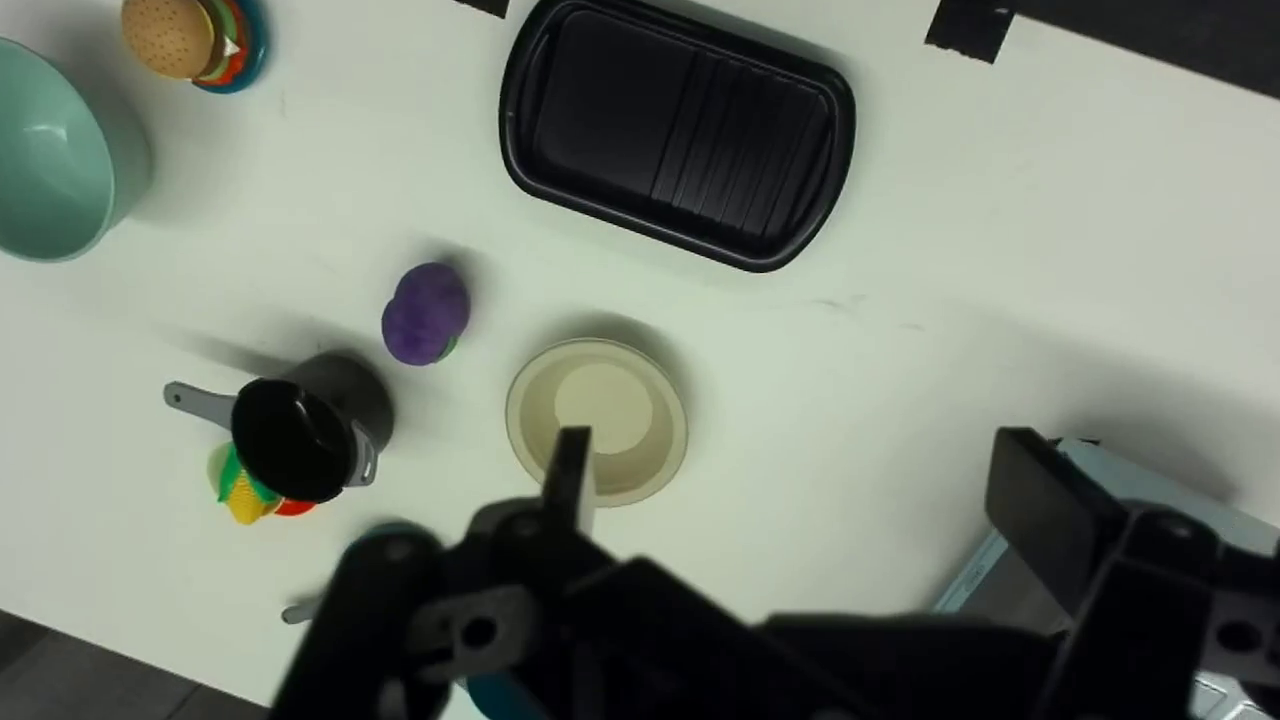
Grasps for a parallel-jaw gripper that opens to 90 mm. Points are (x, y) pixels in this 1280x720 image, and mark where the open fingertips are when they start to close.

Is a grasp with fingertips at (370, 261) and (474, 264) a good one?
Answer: No

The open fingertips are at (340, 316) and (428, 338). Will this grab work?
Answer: No

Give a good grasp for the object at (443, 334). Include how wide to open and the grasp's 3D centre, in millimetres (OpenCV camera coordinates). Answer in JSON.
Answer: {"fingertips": [[385, 283], [464, 348]], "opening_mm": 81, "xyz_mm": [-178, -38, 594]}

